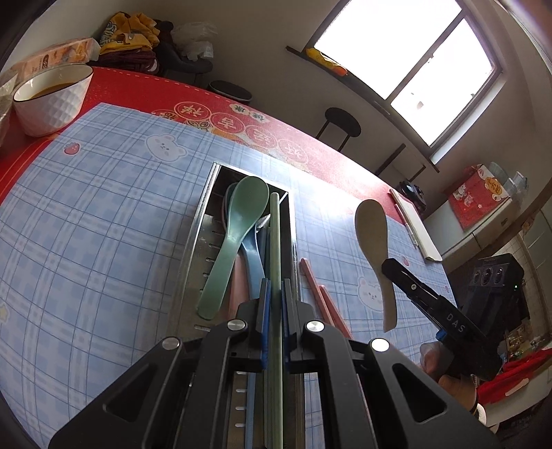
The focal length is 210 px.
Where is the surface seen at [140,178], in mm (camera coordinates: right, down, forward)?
(-149, -58, 199)

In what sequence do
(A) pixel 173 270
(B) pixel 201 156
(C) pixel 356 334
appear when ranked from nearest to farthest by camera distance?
1. (A) pixel 173 270
2. (C) pixel 356 334
3. (B) pixel 201 156

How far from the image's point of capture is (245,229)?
197 mm

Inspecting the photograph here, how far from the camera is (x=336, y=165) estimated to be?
496 mm

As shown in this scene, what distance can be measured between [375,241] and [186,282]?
16.8 centimetres

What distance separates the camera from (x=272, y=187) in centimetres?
23.6

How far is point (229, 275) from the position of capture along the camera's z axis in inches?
6.56

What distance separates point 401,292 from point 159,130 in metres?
0.481

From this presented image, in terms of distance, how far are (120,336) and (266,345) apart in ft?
0.396

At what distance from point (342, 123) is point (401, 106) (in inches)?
24.34

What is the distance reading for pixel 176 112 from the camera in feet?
1.001

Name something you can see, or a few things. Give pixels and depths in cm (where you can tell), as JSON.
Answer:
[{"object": "white bowl", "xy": [52, 100]}, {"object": "pale green chopstick", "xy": [274, 235]}, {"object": "steel utensil tray", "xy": [204, 221]}, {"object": "blue spoon", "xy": [252, 263], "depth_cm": 17.9}, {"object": "beige spoon", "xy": [374, 228], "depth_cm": 18.8}, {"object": "white flat bar", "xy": [417, 228], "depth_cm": 54.8}]

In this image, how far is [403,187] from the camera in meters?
1.266

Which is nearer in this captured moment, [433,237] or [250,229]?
[250,229]

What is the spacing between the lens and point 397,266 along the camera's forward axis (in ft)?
0.583

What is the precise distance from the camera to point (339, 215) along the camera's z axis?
35.5cm

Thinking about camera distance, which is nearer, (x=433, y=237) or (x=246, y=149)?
(x=246, y=149)

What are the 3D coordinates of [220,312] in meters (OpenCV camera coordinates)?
(-0.045, 0.069, 0.165)
